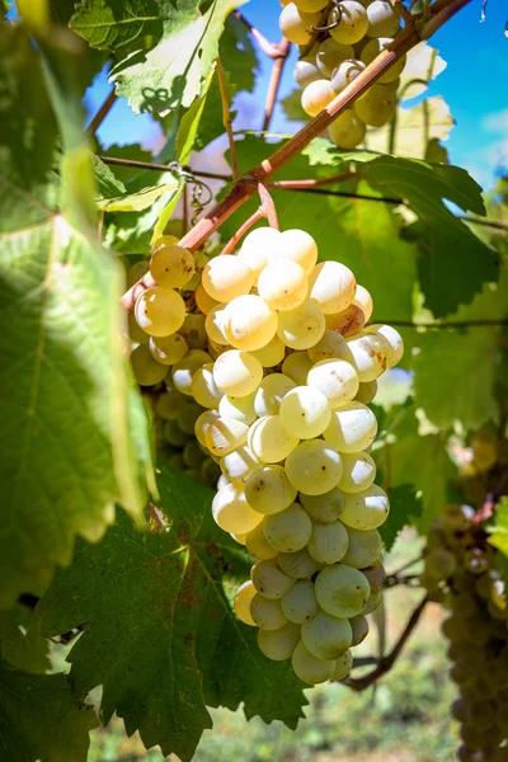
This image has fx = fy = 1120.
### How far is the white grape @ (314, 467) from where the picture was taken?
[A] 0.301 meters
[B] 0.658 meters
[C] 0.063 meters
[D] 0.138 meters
[A]

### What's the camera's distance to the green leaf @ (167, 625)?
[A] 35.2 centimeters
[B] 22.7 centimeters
[A]

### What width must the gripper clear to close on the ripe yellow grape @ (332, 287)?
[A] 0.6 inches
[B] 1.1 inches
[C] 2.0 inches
[A]

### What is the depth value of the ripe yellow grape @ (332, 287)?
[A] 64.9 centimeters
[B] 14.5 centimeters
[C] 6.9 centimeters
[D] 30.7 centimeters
[D]

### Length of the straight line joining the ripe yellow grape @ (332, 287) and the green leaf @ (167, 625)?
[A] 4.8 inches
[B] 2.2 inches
[A]

